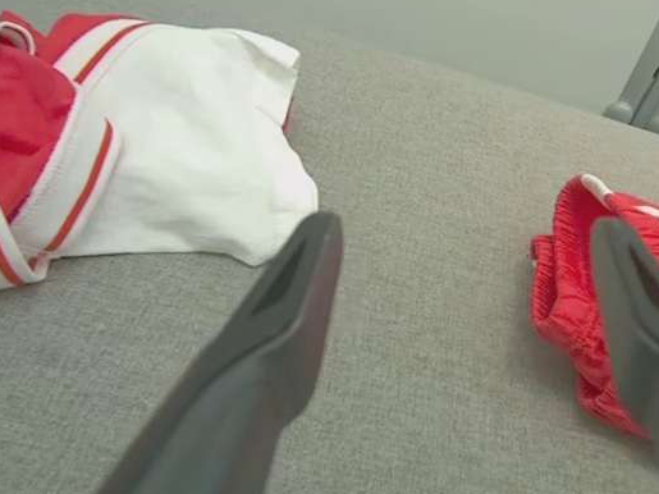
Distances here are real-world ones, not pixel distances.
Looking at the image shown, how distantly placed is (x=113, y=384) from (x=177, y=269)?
0.06 metres

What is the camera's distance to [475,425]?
23.7cm

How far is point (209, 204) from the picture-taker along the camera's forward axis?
26.7cm

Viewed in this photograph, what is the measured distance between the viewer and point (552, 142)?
0.41 m

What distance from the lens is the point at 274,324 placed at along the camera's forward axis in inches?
3.27

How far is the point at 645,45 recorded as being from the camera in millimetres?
758

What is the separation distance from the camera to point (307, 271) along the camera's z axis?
0.303ft

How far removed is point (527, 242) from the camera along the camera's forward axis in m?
0.32

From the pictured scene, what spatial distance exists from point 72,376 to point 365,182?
163 mm

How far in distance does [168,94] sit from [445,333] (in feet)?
0.51

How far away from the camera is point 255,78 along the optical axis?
299 millimetres

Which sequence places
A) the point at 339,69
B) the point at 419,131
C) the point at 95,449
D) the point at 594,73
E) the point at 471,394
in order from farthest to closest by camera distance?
the point at 594,73, the point at 339,69, the point at 419,131, the point at 471,394, the point at 95,449

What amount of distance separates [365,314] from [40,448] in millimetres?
121

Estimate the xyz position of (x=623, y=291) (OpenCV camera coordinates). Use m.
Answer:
(0.041, 0.006, 0.082)

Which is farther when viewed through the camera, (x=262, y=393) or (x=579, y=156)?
(x=579, y=156)

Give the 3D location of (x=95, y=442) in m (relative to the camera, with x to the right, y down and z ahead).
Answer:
(-0.073, 0.062, 0.218)

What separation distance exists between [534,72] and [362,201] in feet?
1.99

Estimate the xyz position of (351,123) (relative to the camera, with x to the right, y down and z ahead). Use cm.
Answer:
(1.3, -7.4, 37.0)

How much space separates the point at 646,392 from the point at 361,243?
222mm

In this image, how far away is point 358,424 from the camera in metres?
0.23

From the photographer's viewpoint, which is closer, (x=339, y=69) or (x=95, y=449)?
(x=95, y=449)

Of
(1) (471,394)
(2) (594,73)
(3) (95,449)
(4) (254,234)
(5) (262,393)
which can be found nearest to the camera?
(5) (262,393)

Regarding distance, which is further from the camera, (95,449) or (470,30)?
(470,30)
